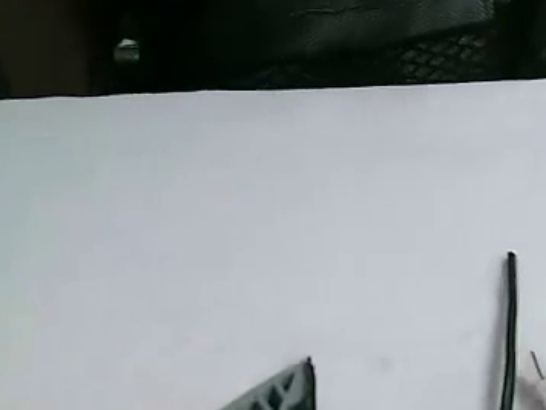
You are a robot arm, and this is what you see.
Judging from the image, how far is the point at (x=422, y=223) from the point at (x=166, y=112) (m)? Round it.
Straight line: 0.16 m.
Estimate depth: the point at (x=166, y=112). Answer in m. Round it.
About 0.39 m.
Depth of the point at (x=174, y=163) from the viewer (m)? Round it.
It's about 0.36 m away.
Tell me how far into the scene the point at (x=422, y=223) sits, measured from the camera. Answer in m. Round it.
Estimated at 0.32 m.
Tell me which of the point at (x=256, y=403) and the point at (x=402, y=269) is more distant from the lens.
The farther one is the point at (x=402, y=269).
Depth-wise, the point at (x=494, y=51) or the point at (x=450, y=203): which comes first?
The point at (x=450, y=203).
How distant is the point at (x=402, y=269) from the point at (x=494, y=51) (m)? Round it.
Best guess: 0.41 m.
